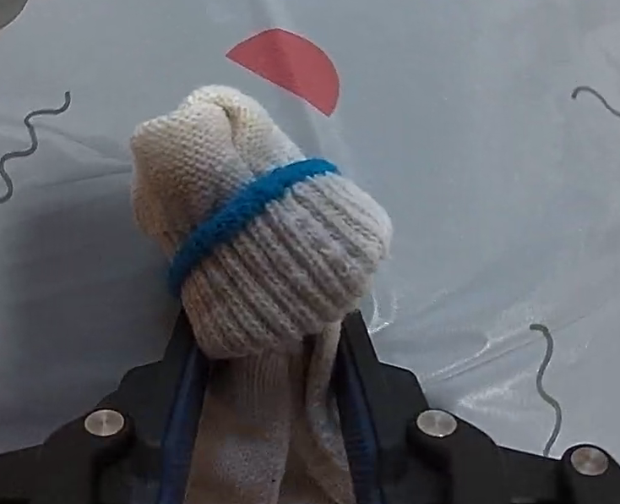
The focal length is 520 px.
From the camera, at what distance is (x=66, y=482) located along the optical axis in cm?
6.6

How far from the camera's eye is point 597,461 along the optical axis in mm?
74

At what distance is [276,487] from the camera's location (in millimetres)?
114

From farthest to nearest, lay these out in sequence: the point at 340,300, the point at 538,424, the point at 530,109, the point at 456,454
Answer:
1. the point at 530,109
2. the point at 538,424
3. the point at 340,300
4. the point at 456,454

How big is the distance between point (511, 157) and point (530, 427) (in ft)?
0.25

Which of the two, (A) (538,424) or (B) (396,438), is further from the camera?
(A) (538,424)

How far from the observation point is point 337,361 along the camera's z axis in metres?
0.11

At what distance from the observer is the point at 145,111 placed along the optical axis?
0.15m

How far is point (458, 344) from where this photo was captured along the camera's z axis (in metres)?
0.13

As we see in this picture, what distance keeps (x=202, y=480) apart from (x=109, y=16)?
150 millimetres

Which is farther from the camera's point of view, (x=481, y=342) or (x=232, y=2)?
(x=232, y=2)

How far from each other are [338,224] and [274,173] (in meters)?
0.02

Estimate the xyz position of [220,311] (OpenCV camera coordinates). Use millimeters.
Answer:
(-17, 12, 98)

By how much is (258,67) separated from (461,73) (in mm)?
64

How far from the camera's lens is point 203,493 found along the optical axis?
11.2 cm

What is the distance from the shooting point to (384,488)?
0.250ft

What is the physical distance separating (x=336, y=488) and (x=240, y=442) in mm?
25

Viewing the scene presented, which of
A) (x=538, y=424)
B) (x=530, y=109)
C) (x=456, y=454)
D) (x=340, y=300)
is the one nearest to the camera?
(x=456, y=454)

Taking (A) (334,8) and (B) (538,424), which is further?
(A) (334,8)

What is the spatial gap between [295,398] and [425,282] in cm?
4.7

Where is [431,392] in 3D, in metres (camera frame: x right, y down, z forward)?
(0.032, 0.037, 0.129)

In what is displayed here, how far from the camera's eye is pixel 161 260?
0.14 metres

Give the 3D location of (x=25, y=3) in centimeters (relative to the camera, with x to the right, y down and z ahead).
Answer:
(-10.8, -9.3, 16.0)
